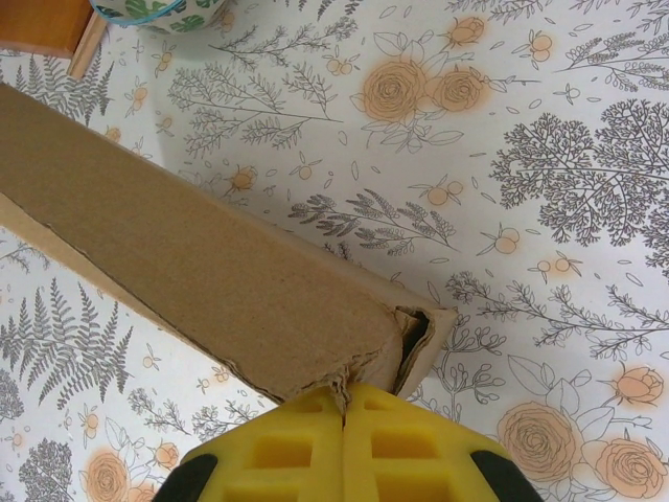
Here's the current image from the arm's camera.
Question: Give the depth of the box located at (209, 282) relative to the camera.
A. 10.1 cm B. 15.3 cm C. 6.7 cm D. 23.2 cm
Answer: A. 10.1 cm

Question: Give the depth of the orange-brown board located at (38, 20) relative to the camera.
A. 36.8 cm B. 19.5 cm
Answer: A. 36.8 cm

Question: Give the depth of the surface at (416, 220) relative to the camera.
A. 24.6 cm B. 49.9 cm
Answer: A. 24.6 cm

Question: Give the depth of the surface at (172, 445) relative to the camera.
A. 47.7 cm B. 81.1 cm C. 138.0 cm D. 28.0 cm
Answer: D. 28.0 cm

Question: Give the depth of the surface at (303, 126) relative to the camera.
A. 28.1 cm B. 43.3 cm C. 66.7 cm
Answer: A. 28.1 cm

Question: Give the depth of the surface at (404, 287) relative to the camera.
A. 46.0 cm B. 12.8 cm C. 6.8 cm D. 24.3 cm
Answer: D. 24.3 cm

